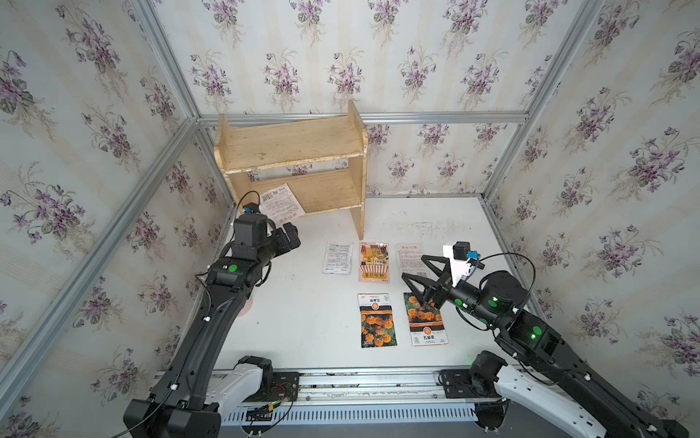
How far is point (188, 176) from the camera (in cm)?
94.3
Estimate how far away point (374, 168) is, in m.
1.150
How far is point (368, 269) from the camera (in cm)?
98.8
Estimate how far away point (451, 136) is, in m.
1.064
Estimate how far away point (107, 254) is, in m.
0.584
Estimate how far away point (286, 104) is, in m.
0.950
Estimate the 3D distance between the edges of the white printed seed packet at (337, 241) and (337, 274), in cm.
13.5
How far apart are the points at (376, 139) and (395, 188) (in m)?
0.269
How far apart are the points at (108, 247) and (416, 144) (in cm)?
100.9
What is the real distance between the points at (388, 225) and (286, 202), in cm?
44.7
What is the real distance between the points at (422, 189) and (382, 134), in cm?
35.3
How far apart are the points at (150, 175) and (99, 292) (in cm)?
31.8
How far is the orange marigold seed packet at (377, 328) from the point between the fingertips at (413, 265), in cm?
32.0
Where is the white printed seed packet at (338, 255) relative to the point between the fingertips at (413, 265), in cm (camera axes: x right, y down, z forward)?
-19.6, 2.5, 38.5
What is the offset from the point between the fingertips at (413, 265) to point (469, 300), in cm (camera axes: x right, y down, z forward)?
9.4, 5.6, -9.3
